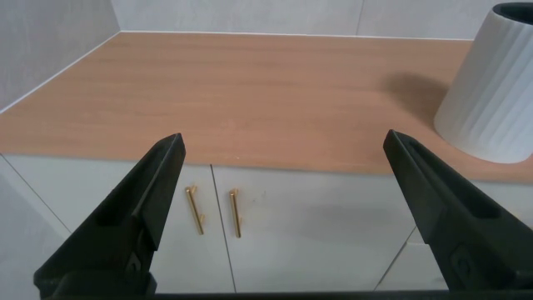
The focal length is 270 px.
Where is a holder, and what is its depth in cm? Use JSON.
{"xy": [491, 92], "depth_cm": 36.6}
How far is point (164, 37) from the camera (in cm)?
83.3
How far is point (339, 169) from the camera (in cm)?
41.2
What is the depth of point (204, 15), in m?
0.83
